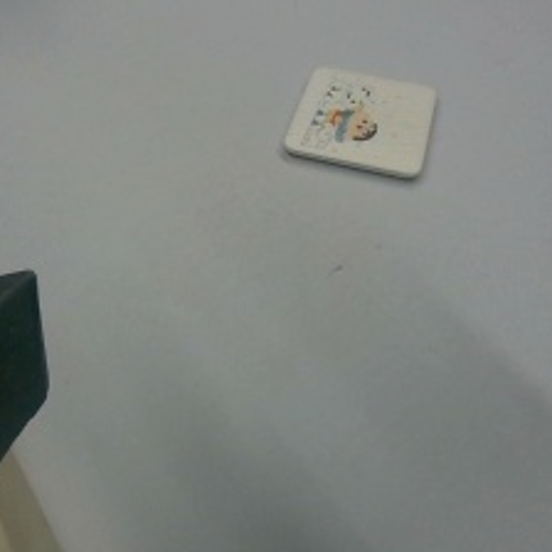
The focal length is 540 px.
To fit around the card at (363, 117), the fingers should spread 6 centimeters.
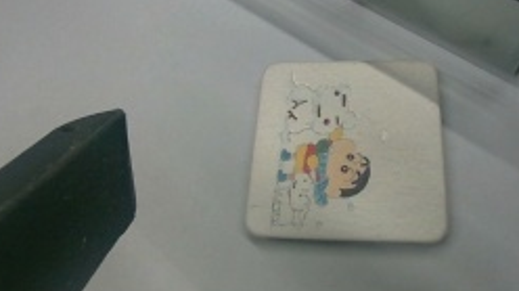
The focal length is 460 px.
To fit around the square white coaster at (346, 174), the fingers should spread 6 centimeters.
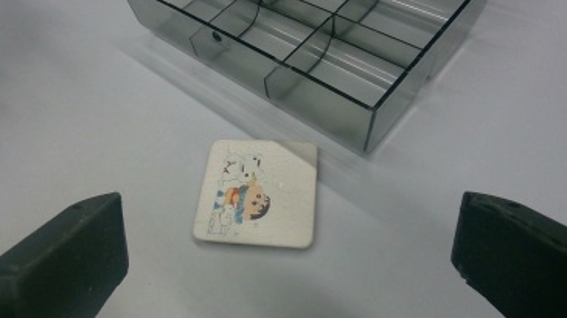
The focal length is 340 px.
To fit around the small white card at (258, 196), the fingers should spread 6 centimeters.
